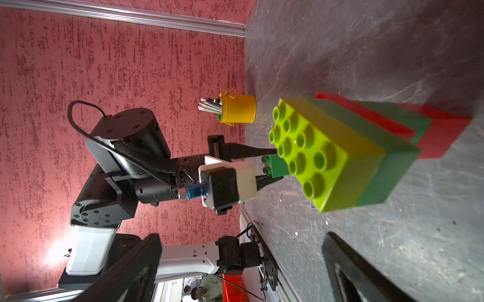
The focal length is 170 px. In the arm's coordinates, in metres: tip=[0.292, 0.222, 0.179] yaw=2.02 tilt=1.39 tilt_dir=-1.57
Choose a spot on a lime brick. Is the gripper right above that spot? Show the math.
Lime brick: at (333, 159)
Going straight down, the gripper lands at: (458, 219)
Offset right in the image ≈ 0.030 m, ignoring height (the point only appears left of the landing spot because of the viewpoint)
Offset up in the image ≈ 0.047 m
Image right, in the arm's axes = (cos(yaw), sin(yaw)) = (cos(2.02), sin(2.02)) = (-0.434, 0.901)
Image up, in the arm's axes = (-sin(yaw), cos(yaw)) = (-0.901, -0.434)
Move = offset right × image right + offset up × image up = 0.030 × (-0.434, 0.901) + 0.047 × (-0.901, -0.434) = (-0.055, 0.007) m
New position = tip + move = (0.292, 0.222) + (-0.055, 0.007) = (0.237, 0.229) m
Length of the move = √((-0.055)² + 0.007²) = 0.055 m
Lined up (within 0.02 m)? 0.055 ≥ 0.02, so no
